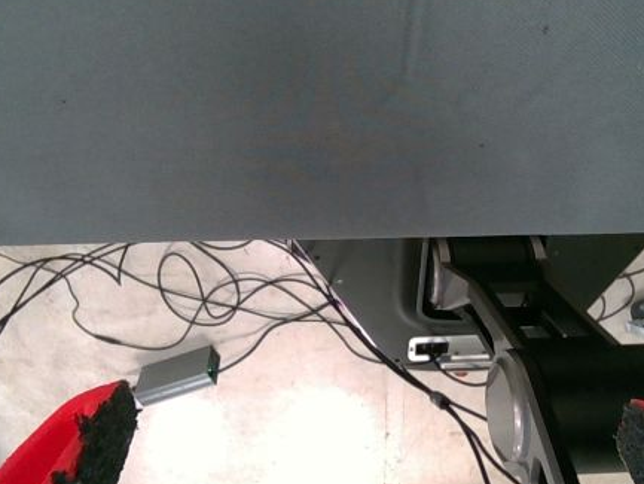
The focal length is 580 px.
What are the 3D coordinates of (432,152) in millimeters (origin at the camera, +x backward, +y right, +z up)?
(-226, 43, 34)

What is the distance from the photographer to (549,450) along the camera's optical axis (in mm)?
459

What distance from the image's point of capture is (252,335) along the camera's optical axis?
1352mm

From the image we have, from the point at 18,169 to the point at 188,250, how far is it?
1015 millimetres

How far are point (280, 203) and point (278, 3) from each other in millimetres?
75

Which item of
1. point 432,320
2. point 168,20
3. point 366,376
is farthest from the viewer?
point 366,376

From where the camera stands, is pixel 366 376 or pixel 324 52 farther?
pixel 366 376

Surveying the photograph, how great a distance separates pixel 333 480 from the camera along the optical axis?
1.623 m

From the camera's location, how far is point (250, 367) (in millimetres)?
1391

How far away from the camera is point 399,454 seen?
156.7 cm

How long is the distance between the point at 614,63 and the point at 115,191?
0.194 m

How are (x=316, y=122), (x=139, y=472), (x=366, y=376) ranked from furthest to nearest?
1. (x=139, y=472)
2. (x=366, y=376)
3. (x=316, y=122)

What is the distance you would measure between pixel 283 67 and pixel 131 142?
6.4 cm

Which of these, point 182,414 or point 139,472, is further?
point 139,472

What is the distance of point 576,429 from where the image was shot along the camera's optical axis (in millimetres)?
506

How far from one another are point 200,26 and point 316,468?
156.5 centimetres

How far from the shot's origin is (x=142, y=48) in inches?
7.96

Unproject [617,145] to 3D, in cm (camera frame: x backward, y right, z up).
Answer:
(-22.7, 11.6, 3.8)

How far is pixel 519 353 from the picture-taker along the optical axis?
54.3 cm

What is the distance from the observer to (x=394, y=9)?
7.79 inches

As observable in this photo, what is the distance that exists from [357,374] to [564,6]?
127.1 centimetres

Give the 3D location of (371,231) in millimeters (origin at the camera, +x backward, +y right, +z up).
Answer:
(-244, 21, 4)
